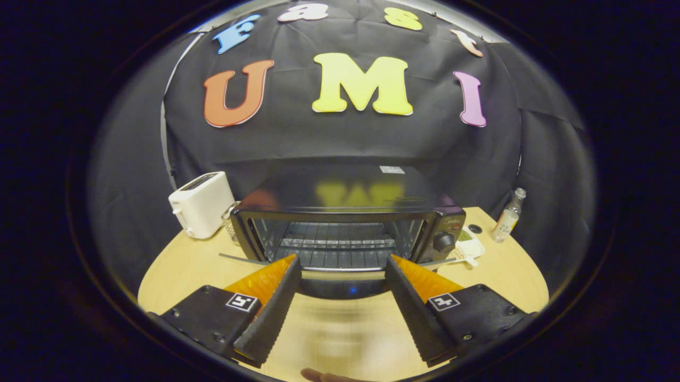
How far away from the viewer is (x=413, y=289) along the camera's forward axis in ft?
0.27

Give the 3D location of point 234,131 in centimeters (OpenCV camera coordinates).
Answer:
(-39.4, -25.5, 47.7)

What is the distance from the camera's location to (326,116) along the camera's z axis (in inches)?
19.58

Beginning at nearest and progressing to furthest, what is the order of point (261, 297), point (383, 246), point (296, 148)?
point (261, 297)
point (383, 246)
point (296, 148)

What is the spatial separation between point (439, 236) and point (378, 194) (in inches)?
4.50

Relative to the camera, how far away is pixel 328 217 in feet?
0.66

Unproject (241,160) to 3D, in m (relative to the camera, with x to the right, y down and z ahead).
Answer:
(-0.372, -0.138, 0.524)

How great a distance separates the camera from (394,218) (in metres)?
0.20

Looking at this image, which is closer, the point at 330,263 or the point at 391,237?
the point at 330,263

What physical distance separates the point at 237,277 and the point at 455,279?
1.563 ft

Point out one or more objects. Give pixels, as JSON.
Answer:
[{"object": "person", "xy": [324, 376]}]

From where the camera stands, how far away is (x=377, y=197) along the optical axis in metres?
0.23

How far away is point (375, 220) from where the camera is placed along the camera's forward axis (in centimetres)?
20.2

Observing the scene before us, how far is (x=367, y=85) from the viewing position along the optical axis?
460mm

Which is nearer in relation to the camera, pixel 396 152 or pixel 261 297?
pixel 261 297

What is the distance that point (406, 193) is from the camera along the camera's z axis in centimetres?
24.4

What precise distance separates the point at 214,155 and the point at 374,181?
0.61 m

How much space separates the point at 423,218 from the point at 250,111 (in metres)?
0.61
